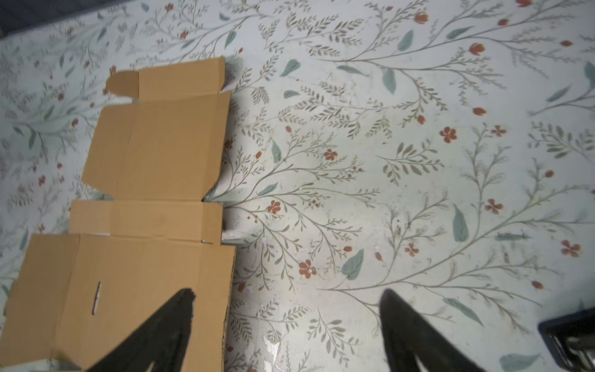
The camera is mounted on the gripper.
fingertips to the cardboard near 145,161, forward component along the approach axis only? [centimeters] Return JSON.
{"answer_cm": 23.1}

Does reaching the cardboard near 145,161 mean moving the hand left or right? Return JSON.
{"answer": "left"}

